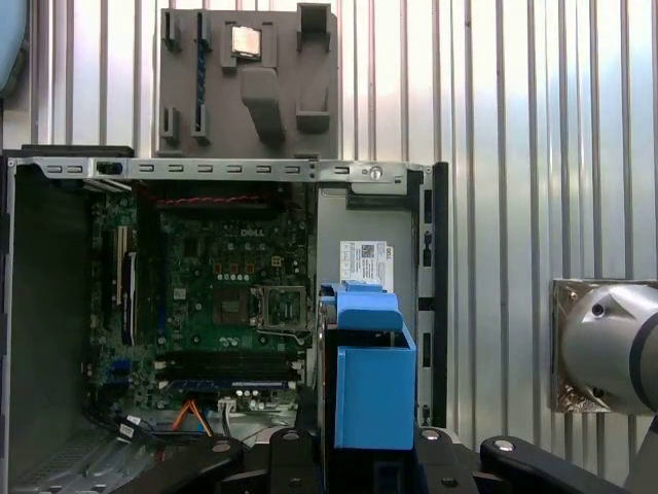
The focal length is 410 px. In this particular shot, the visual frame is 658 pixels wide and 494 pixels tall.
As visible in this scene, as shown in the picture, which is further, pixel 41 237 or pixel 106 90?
pixel 106 90

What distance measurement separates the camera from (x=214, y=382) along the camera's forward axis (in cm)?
44.6

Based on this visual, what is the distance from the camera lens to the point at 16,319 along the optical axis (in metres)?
0.331

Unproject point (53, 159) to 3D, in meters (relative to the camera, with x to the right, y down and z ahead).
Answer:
(-0.205, -0.070, 0.304)

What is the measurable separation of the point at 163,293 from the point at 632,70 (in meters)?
0.631

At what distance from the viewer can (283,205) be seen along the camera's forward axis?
0.382 metres

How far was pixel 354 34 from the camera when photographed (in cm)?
49.5

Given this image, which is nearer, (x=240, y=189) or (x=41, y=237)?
(x=240, y=189)

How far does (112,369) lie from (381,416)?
1.440ft

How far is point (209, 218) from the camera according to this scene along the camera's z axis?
0.461m

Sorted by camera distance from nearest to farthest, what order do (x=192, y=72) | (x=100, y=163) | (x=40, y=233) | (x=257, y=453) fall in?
1. (x=257, y=453)
2. (x=100, y=163)
3. (x=40, y=233)
4. (x=192, y=72)

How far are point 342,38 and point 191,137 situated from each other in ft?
0.716

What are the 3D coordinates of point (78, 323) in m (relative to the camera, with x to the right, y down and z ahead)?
(-0.263, 0.076, 0.429)

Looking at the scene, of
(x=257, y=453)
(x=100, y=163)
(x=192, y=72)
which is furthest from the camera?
(x=192, y=72)

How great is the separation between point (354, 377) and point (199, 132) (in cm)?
41.5

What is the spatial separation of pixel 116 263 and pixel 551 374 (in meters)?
0.528

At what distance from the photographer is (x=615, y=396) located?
1.436 ft

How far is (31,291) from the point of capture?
1.155 ft

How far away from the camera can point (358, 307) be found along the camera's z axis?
4.44 inches

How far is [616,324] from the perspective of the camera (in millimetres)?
429

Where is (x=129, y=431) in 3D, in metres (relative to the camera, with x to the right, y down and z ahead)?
(-0.187, 0.171, 0.383)

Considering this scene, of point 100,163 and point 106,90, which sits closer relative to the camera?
point 100,163

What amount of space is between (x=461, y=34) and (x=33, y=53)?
0.515 meters
